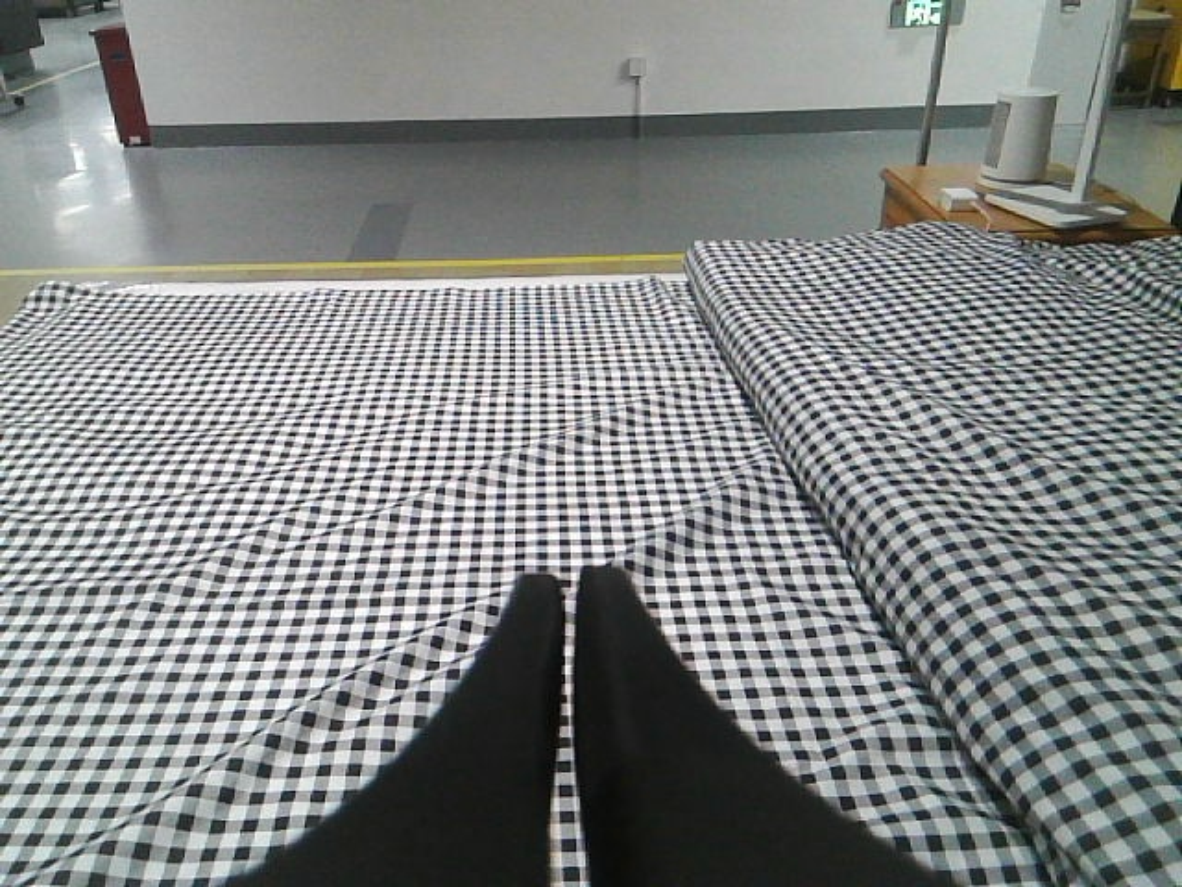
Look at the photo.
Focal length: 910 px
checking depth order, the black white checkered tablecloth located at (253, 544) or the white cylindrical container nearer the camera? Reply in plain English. That would be the black white checkered tablecloth.
